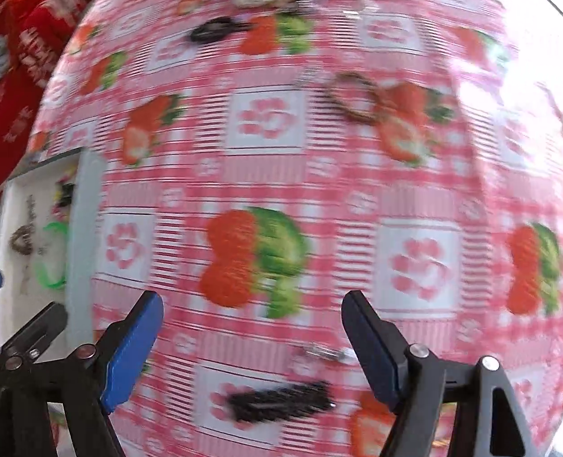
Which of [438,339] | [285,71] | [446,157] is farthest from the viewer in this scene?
[285,71]

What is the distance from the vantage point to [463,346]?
0.548ft

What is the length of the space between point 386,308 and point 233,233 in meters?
0.130

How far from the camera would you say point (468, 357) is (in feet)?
0.538

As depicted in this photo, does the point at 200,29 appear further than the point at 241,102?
Yes

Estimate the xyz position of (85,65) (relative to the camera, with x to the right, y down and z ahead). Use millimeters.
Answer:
(-320, -277, 317)

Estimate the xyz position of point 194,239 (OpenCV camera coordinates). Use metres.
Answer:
(-0.071, 0.009, 0.219)

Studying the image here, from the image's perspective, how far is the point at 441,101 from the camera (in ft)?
0.675

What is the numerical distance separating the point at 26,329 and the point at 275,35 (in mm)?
336

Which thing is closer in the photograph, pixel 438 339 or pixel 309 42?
pixel 438 339

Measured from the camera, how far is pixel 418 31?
22.3cm

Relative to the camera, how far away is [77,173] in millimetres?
251

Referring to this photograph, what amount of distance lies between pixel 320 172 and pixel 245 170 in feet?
0.200

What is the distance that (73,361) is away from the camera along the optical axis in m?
0.060

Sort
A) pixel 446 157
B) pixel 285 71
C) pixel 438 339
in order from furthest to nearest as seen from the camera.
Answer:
pixel 285 71, pixel 446 157, pixel 438 339

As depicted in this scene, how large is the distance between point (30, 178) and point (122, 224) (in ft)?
0.659

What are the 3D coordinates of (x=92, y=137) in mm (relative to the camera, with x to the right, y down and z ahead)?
(-230, -113, 270)

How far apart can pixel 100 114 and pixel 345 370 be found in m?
0.382

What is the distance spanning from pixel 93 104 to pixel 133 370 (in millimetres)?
362

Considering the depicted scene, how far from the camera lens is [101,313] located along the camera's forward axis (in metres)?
0.221

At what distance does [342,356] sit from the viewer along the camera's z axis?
17.8 centimetres

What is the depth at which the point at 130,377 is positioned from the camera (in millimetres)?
72
